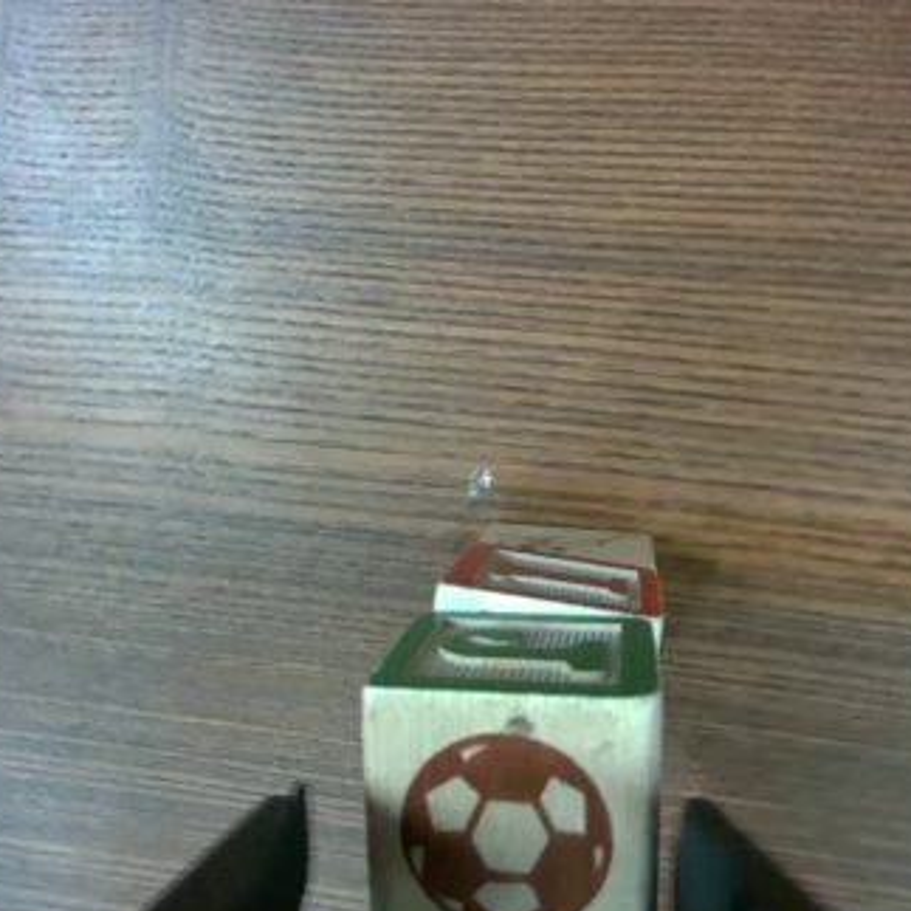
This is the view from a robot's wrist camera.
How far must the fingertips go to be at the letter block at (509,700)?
1.7 cm
